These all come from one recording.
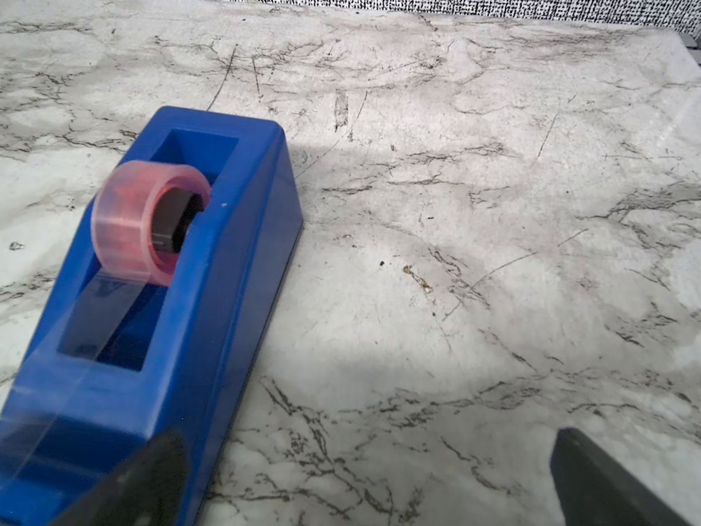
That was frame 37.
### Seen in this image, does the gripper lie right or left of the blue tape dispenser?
right

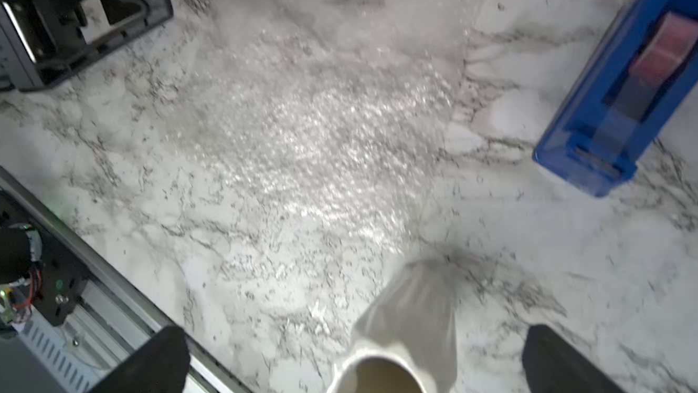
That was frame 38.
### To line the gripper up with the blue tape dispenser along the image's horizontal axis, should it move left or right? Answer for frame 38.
right

